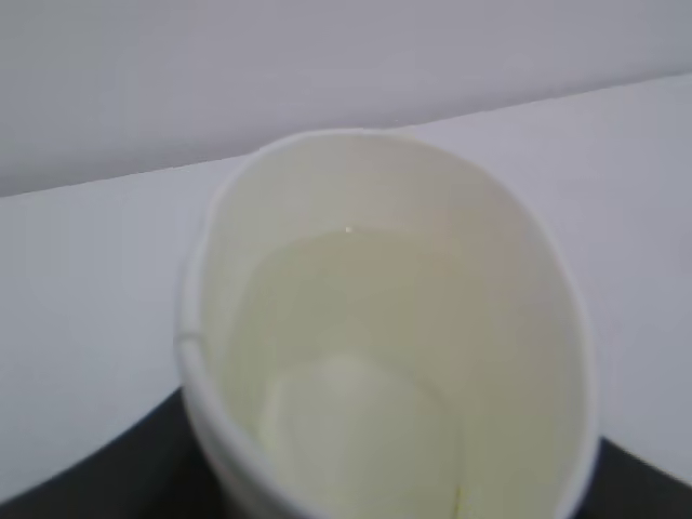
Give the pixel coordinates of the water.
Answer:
(357, 358)

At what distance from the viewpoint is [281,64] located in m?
0.358

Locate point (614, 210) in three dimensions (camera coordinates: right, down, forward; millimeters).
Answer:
(153, -18, 305)

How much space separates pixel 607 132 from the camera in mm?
395

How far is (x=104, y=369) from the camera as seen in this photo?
20.6cm

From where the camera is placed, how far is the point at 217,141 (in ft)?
1.223

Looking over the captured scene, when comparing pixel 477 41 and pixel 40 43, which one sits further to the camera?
pixel 477 41

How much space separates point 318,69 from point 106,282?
0.678 feet

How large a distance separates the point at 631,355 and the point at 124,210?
10.29 inches

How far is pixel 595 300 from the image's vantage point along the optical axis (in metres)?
0.241

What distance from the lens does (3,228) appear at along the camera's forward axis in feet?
0.931

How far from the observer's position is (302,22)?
0.347m

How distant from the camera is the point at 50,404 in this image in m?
0.192

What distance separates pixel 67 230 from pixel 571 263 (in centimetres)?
25.9

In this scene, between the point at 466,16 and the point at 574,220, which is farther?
the point at 466,16

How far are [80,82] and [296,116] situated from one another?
0.457ft

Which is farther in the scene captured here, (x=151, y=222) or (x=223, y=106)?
(x=223, y=106)

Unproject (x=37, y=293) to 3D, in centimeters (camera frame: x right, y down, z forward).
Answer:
(-13.9, 2.3, 24.2)
